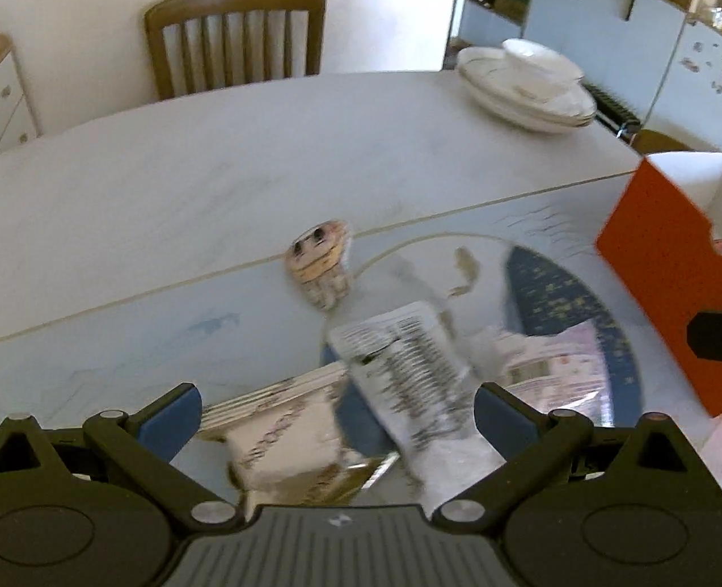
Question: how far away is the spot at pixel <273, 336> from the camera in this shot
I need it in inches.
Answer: 10.1

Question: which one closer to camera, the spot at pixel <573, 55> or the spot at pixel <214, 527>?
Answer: spot at pixel <214, 527>

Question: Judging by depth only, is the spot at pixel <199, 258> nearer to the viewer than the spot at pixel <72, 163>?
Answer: Yes.

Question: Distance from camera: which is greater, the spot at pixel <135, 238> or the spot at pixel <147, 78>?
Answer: spot at pixel <147, 78>

